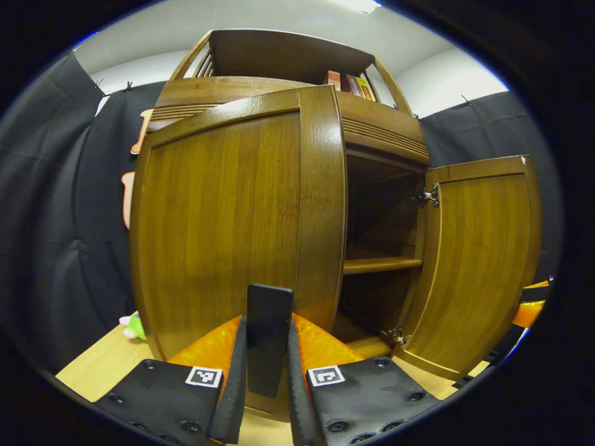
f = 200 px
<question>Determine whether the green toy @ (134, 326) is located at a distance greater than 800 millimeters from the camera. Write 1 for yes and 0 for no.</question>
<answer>0</answer>
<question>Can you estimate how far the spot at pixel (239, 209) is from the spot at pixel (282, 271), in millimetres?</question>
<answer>~77 millimeters</answer>
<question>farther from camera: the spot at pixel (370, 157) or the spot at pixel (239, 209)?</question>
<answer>the spot at pixel (370, 157)</answer>
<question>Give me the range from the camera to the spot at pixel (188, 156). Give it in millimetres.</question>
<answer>~198 millimeters</answer>
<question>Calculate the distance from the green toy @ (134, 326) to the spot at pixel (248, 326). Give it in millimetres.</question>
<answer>~583 millimeters</answer>
